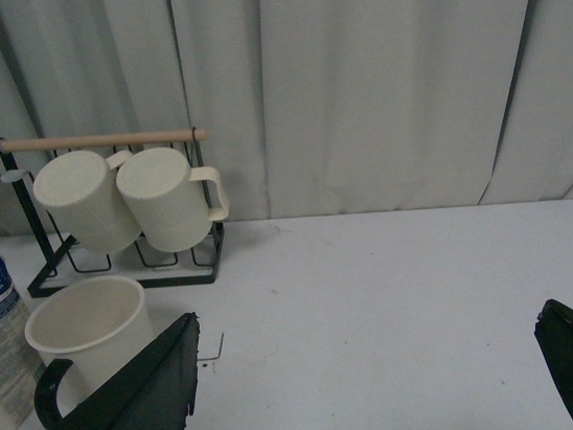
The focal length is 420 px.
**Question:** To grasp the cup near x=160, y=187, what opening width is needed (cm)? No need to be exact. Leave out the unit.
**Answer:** 10

